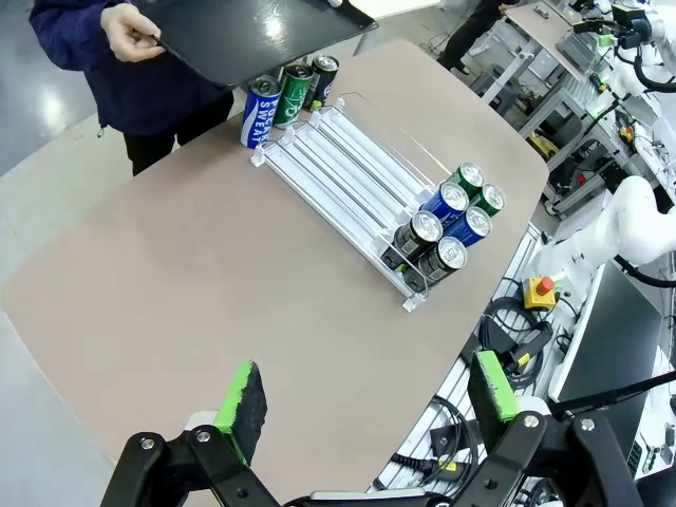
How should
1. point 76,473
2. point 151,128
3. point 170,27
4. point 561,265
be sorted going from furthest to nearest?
point 76,473
point 561,265
point 151,128
point 170,27

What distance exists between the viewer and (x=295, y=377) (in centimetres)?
52.5

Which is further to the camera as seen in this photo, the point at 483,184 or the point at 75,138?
the point at 75,138

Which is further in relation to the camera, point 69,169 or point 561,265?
point 69,169

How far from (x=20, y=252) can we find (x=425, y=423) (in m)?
1.612

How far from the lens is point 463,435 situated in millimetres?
700

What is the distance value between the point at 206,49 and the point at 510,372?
869 millimetres

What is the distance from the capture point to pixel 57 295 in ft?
1.476

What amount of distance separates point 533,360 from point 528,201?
39.7 cm

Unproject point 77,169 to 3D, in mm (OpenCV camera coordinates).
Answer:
(-1184, -404, 1437)

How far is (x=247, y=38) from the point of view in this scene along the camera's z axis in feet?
1.692

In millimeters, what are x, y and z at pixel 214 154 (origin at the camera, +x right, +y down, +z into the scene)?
(-212, -180, 628)

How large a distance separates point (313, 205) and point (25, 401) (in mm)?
1315

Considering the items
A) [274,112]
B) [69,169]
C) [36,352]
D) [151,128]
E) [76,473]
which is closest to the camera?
[36,352]

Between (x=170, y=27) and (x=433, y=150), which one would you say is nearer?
(x=170, y=27)

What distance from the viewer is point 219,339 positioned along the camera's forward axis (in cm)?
51.1

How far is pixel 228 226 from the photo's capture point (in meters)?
0.583

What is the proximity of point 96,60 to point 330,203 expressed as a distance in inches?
18.96

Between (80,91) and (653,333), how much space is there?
2762 mm

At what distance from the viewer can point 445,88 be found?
957 millimetres

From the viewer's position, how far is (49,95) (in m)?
1.518

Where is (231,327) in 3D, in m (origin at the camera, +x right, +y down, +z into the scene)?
(-0.149, 0.099, 0.524)

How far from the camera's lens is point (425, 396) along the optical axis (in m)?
0.576
